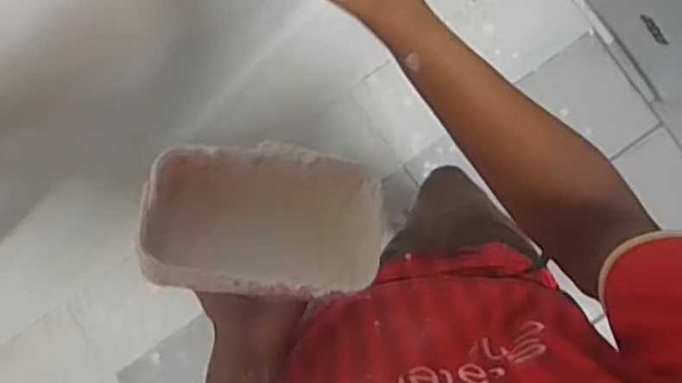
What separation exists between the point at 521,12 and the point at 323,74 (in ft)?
1.792

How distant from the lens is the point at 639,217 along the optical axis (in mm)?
443

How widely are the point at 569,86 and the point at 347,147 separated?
59.5cm

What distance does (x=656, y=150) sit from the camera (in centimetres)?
164.5

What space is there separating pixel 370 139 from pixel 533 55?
0.481 m

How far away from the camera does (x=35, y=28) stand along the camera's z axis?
0.559m

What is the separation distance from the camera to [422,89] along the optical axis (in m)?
0.429

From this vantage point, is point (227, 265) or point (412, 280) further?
point (412, 280)

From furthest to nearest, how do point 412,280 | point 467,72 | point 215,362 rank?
point 412,280, point 215,362, point 467,72

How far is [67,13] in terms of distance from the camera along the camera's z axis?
0.571 metres

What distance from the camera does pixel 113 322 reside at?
1618 mm

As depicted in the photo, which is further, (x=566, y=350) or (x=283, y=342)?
(x=283, y=342)

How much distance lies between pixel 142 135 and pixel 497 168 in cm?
71.5

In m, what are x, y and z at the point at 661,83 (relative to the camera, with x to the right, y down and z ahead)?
(0.780, -0.264, 1.599)

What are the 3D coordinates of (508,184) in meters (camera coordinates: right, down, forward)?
(0.112, -0.005, 0.442)

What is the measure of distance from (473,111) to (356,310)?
23.6 cm

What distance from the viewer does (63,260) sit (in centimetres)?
157.3

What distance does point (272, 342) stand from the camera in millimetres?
535

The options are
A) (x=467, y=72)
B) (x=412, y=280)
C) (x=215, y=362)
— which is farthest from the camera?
(x=412, y=280)

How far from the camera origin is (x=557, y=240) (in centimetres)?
43.4

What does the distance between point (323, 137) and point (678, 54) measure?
2.868 feet

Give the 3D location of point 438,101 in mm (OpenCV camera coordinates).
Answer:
(64, -59, 433)
